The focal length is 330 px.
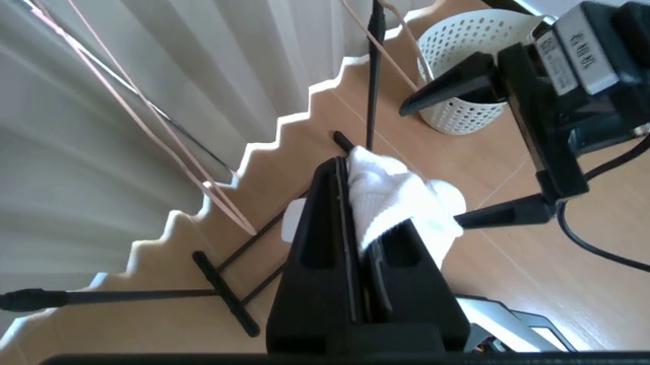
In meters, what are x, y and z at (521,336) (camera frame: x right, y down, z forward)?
(0.550, 0.420, 0.896)

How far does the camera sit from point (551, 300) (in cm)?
114.0

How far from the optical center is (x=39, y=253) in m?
0.95

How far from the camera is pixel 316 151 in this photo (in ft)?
4.60

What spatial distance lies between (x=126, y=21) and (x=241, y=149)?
2.286ft

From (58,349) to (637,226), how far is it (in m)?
2.21

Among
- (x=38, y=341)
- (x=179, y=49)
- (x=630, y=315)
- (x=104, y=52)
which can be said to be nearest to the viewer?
(x=104, y=52)

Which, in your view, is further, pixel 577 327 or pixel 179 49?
pixel 577 327

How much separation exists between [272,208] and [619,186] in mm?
1327

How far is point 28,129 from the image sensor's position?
2.221 feet

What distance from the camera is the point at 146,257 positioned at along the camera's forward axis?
4.428 feet

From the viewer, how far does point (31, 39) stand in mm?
577

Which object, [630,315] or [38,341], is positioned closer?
[630,315]

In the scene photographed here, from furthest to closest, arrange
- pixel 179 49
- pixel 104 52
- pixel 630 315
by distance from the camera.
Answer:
pixel 630 315, pixel 179 49, pixel 104 52

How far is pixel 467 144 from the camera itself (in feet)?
4.42

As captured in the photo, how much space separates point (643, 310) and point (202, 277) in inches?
61.41

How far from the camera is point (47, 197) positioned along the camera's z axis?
82.7cm

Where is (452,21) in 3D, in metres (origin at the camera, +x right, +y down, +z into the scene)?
(0.483, -0.593, 1.204)

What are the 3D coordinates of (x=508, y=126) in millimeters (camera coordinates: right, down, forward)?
(772, -235, 1352)

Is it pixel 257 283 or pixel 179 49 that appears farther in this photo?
pixel 257 283

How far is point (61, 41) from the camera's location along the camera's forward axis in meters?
0.60

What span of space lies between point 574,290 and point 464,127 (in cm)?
69.1

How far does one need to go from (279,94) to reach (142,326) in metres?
1.04
